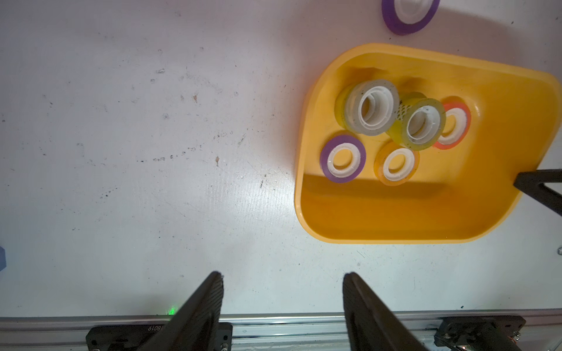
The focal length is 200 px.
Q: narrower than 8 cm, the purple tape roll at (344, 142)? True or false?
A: True.
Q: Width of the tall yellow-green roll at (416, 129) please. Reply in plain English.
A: That'd be about 4.9 cm.
